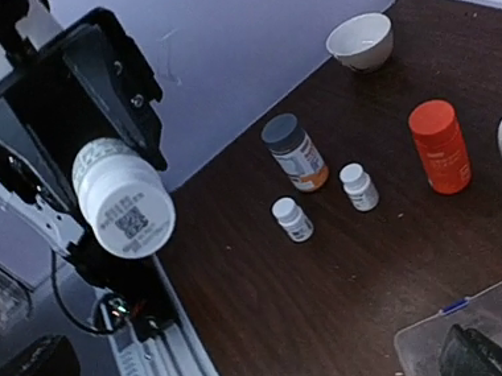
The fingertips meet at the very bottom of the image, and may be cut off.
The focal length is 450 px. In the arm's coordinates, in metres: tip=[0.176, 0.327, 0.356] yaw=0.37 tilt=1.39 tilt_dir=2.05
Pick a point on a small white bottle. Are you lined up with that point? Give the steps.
Small white bottle: at (358, 188)
Going straight down, the gripper lands: below the image
Offset right in the image ≈ -0.035 m
Offset up in the image ≈ 0.336 m
Image right, in the arm's axes = (cos(yaw), sin(yaw)) = (cos(0.37), sin(0.37)) = (0.932, 0.362)
Image up, in the arm's axes = (-sin(yaw), cos(yaw)) = (-0.362, 0.932)
Move = offset right × image right + offset up × image up = -0.035 × (0.932, 0.362) + 0.336 × (-0.362, 0.932) = (-0.154, 0.300) m
Goal = tip + move = (0.176, 0.327) + (-0.154, 0.300) = (0.022, 0.627) m
Distance to move = √((-0.154)² + 0.300²) = 0.337 m
Lined up (within 0.02 m)? 0.337 ≥ 0.02, so no
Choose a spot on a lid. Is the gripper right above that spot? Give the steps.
Lid: at (432, 119)
Going straight down, the gripper lands: below the image
Offset right in the image ≈ 0.077 m
Offset up in the image ≈ 0.325 m
Image right, in the arm's axes = (cos(yaw), sin(yaw)) = (cos(0.37), sin(0.37)) = (0.932, 0.362)
Image up, in the arm's axes = (-sin(yaw), cos(yaw)) = (-0.362, 0.932)
Move = offset right × image right + offset up × image up = 0.077 × (0.932, 0.362) + 0.325 × (-0.362, 0.932) = (-0.046, 0.331) m
Goal = tip + move = (0.176, 0.327) + (-0.046, 0.331) = (0.130, 0.658) m
Distance to move = √((-0.046)² + 0.331²) = 0.334 m
Lined up (within 0.02 m)? 0.334 ≥ 0.02, so no
